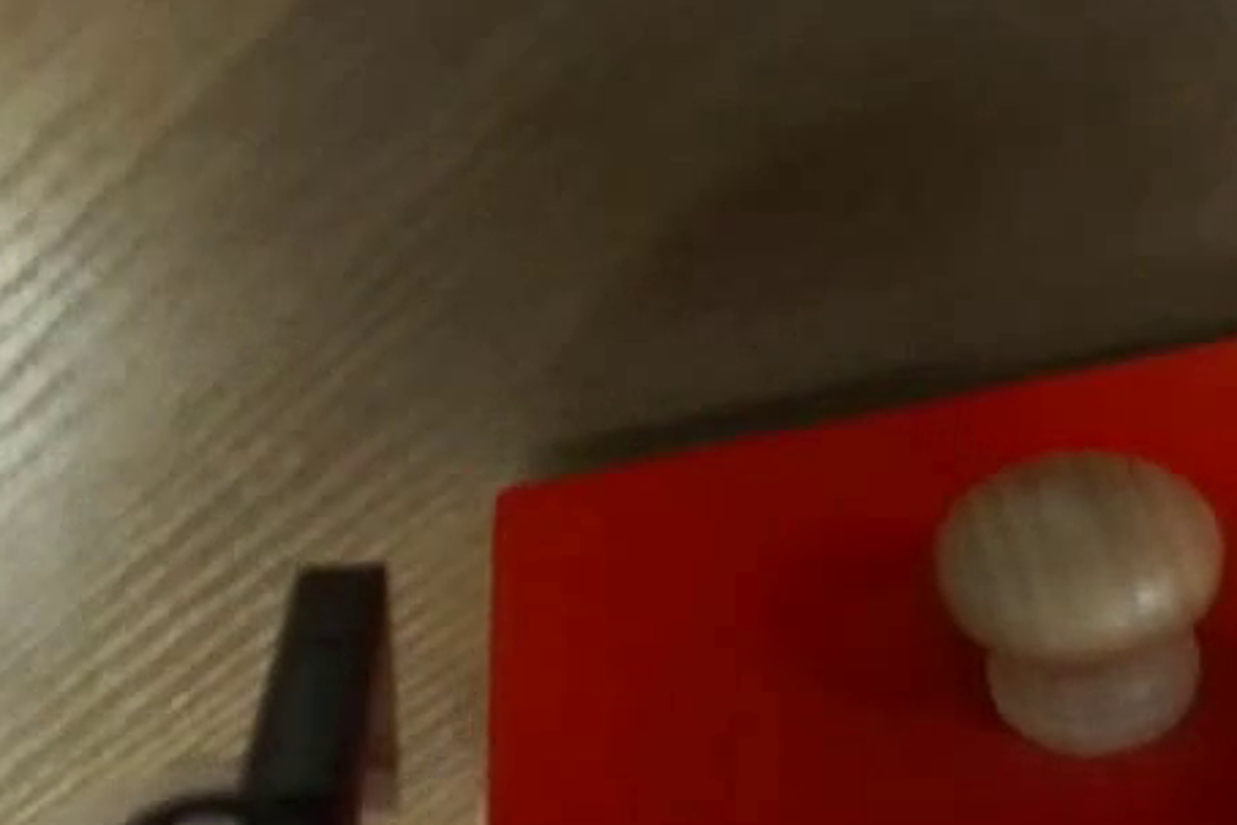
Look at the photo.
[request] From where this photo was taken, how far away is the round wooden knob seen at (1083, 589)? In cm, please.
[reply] 16.7 centimeters.
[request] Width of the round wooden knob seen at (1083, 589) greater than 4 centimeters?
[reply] No.
